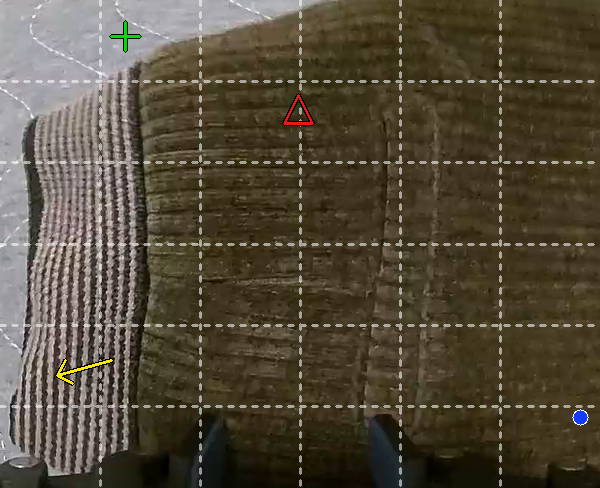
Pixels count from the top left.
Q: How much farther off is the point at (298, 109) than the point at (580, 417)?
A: 2.1cm
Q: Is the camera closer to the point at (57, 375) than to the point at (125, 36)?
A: yes
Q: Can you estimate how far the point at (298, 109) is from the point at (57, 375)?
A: 9.8cm
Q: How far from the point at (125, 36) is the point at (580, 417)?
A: 24.7cm
